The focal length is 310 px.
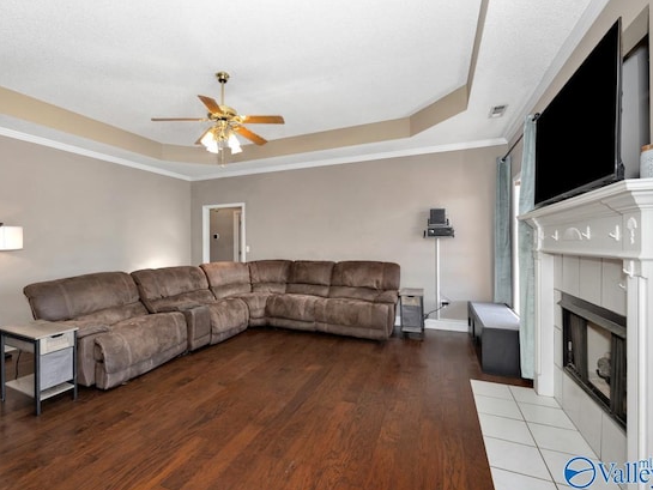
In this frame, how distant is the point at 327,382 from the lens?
2.91 meters

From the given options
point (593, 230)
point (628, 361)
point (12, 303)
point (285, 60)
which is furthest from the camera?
point (12, 303)

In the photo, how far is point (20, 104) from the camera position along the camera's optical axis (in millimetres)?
3199

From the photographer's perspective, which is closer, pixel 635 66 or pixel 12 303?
pixel 635 66

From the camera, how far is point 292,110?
153 inches

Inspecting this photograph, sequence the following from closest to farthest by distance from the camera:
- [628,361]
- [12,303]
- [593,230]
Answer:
[628,361] → [593,230] → [12,303]

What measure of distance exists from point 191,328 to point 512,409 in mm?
3133

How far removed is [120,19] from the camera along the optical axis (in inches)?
85.5

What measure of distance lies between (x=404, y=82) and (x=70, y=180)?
4.54 meters

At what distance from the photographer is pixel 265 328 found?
470 cm

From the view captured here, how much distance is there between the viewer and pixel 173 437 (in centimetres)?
201

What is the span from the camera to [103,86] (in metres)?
3.09

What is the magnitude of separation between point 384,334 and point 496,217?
81.8 inches

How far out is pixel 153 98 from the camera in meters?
3.38

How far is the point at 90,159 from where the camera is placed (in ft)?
14.4

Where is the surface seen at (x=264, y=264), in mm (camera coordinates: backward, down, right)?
(-5358, 332, -1105)

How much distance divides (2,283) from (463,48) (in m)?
5.47

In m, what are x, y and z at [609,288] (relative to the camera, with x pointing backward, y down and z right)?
(-1.83, 0.24, 1.53)

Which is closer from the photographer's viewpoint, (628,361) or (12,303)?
(628,361)

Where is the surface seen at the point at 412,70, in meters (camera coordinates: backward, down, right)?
(-3.04, -1.66, 0.80)

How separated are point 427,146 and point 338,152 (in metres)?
1.30

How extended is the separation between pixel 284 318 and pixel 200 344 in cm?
130

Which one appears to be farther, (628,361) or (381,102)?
(381,102)
